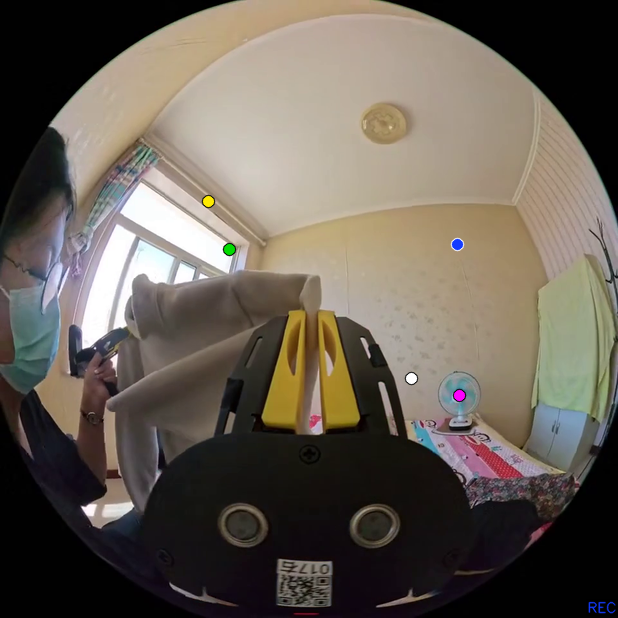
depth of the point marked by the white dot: 154 cm
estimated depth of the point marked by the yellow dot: 192 cm
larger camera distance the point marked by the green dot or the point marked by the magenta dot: the point marked by the green dot
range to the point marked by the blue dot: 158 cm
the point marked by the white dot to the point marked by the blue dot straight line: 160 cm
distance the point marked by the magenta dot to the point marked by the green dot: 344 cm
